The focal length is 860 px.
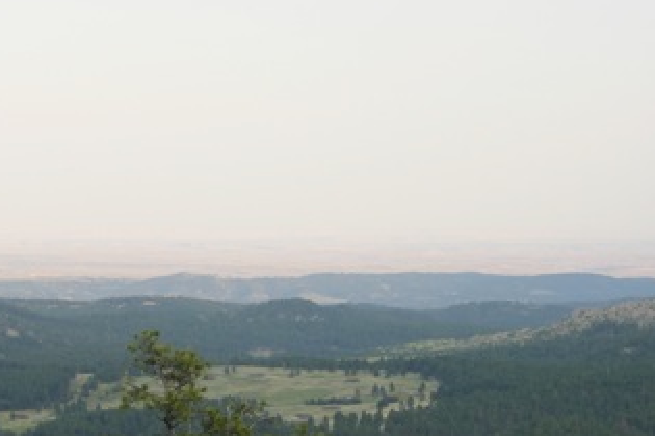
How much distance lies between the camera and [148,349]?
22.2m

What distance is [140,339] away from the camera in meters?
22.2

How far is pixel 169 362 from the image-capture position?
72.4 feet

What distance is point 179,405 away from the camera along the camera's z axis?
2137 cm

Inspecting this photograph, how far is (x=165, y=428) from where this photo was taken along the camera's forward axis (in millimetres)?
22682

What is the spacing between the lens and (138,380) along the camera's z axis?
79.1 ft

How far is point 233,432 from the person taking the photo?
2221cm
